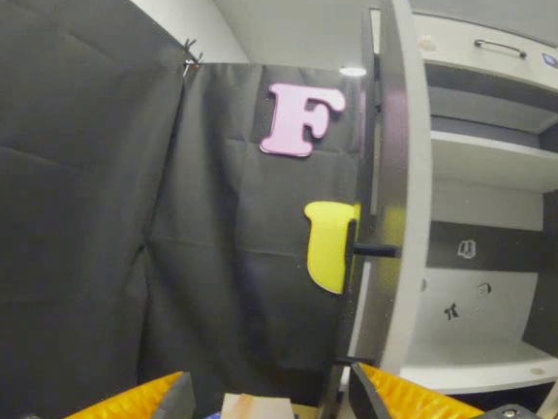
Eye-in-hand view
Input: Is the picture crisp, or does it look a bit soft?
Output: It looks a bit soft and grainy.
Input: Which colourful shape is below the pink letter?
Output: The yellow one
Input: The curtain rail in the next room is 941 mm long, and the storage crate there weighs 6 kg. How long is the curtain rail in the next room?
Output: 941 mm
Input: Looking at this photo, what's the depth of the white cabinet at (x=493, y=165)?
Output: About 51.1 cm.
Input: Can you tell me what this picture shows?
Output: A wrist or gripper camera view of a pink letter F and a yellow letter-like shape on a dark sheet, beside a pale shelving unit, with orange and black gripper fingers at the bottom edge.
